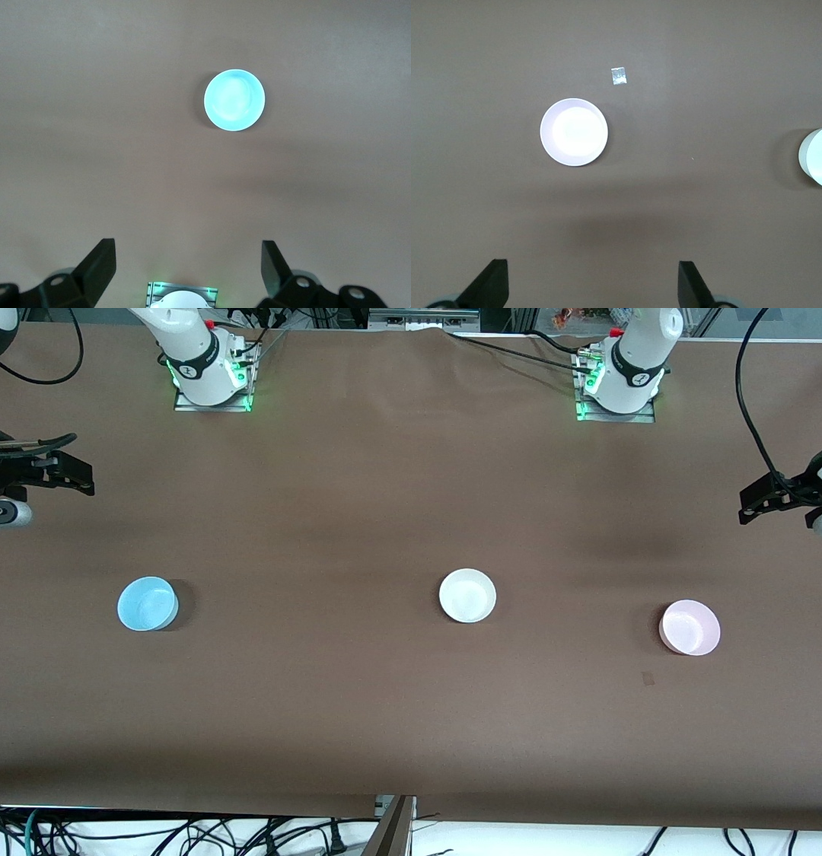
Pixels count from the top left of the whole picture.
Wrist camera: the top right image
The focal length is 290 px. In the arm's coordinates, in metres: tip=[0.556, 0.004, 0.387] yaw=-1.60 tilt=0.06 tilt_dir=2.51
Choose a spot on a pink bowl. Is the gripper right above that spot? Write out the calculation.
Pink bowl: pixel (574, 132)
Spot straight below the gripper: (615, 160)
Offset right in the image ≈ -0.077 m
Offset up in the image ≈ 0.055 m
Image right, in the arm's axes = (cos(yaw), sin(yaw)) = (cos(-1.60), sin(-1.60)) = (-0.029, -1.000)
Image up, in the arm's axes = (-sin(yaw), cos(yaw)) = (1.000, -0.029)
Move = offset right × image right + offset up × image up = -0.077 × (-0.029, -1.000) + 0.055 × (1.000, -0.029) = (0.057, 0.075) m
Target = tip + move = (0.556, 0.004) + (0.057, 0.075) = (0.613, 0.079) m
Distance to move = √(0.057² + 0.075²) = 0.094 m
Lined up (within 0.02 m)? 0.094 ≥ 0.02, so no
